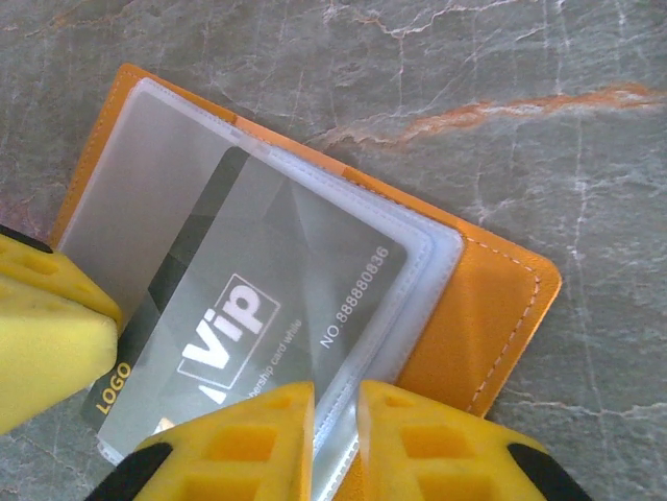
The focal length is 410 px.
| the spot at pixel (x=385, y=33)-the spot at pixel (x=161, y=72) closer to camera | the spot at pixel (x=385, y=33) |
| camera depth of the tan-orange card holder near (x=482, y=313) | 0.09 m |
| the spot at pixel (x=603, y=462)/the spot at pixel (x=85, y=123) farther from lens | the spot at pixel (x=85, y=123) |
| measured distance the spot at pixel (x=161, y=72) to the spot at pixel (x=78, y=229) | 0.07 m |
| the spot at pixel (x=479, y=297) depth | 0.09 m |
| farthest of the spot at pixel (x=316, y=185) and the spot at pixel (x=78, y=229) | the spot at pixel (x=78, y=229) |
| spatial distance the spot at pixel (x=385, y=33) to the spot at pixel (x=479, y=297) | 0.08 m |
| the spot at pixel (x=603, y=462) distance from the tan-orange card holder near (x=482, y=313) | 0.04 m |
